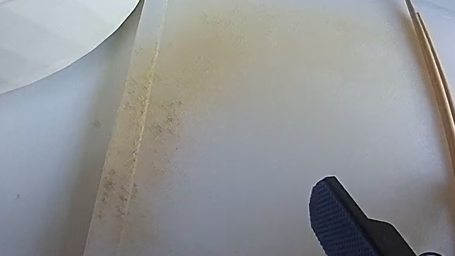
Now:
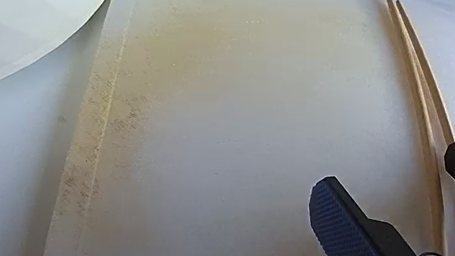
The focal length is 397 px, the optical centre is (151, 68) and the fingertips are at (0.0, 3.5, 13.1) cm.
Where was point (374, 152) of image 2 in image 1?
[395, 162]
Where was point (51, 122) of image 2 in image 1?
[86, 126]
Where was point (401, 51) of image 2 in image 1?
[425, 62]
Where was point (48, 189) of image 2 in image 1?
[83, 192]
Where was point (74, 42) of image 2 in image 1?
[106, 47]
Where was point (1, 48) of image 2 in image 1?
[40, 52]
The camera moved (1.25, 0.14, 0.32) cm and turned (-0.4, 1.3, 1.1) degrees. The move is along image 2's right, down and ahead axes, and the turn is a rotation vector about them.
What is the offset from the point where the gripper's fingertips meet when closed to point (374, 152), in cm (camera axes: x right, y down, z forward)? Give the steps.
Match in image 1: (395, 162)
Lens distortion: too large to triangulate
Depth ≈ 17.6 cm
Right of the camera ≈ 11.4 cm
Down from the camera ≈ 4.3 cm
From the fingertips = (right, down, depth) - fingertips = (11.4, 4.3, 17.6) - (0.0, 3.5, 13.1) = (11.4, 0.8, 4.5) cm
Would the fingertips close on that exact spot? no
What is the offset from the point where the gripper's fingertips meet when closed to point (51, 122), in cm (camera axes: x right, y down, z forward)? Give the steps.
Match in image 1: (86, 126)
Lens distortion: small
With the camera's turn undone = (86, 126) rotated by (0.4, -1.3, -1.1) degrees = (78, 125)
Disparity in x = 78 - 51 = 27 px
Pixels from centre = 78 - 151 = -73 px
Depth = (focal length * move right - pixels from centre * move ahead) / disparity = (397 * 1.25 - (-73) * 0.32) / 27 = (496.25 - (-23.36)) / 27 = 519.61 / 27 = 19.2 cm
Right of the camera ≈ -5.0 cm
Down from the camera ≈ 2.7 cm
From the fingertips = (right, down, depth) - fingertips = (-5.0, 2.7, 19.2) - (0.0, 3.5, 13.1) = (-5.0, -0.8, 6.1) cm
Would the fingertips close on that exact spot? no
